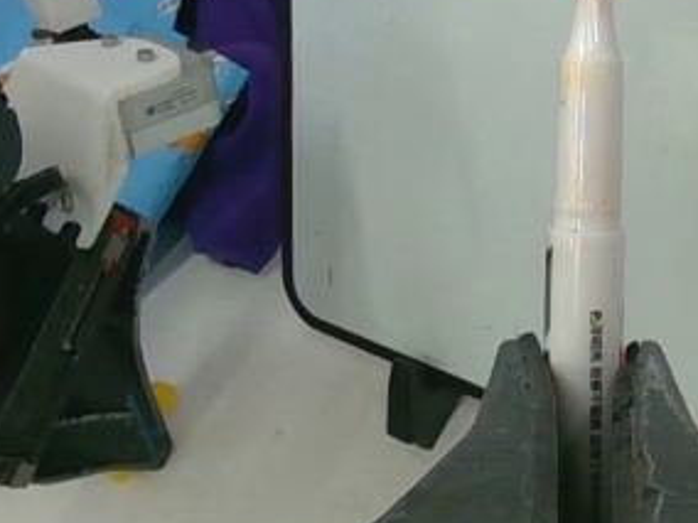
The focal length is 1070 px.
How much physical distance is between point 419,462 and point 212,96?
0.157 meters

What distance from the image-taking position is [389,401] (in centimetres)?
42.0

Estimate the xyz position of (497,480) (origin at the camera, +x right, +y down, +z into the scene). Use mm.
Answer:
(13, 19, 93)

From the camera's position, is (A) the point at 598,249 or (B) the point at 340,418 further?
(B) the point at 340,418

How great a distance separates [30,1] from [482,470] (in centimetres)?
33.9

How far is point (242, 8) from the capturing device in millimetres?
582

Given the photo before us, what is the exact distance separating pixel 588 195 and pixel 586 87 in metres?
0.013

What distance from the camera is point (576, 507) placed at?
0.086 metres

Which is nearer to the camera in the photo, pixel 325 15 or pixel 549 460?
pixel 549 460

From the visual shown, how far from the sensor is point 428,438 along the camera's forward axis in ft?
1.359

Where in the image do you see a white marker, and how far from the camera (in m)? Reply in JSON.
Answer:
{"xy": [591, 141], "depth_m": 0.127}

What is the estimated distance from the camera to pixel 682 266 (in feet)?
1.054

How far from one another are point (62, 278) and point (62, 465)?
8.6cm

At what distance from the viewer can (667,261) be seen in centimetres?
32.5

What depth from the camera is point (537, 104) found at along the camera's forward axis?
343 mm

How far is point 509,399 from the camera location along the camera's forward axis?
0.115 m

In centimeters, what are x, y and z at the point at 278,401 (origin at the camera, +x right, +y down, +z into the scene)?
(-2.6, 5.8, 46.3)

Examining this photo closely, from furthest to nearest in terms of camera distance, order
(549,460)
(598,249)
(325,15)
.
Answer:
(325,15) → (598,249) → (549,460)
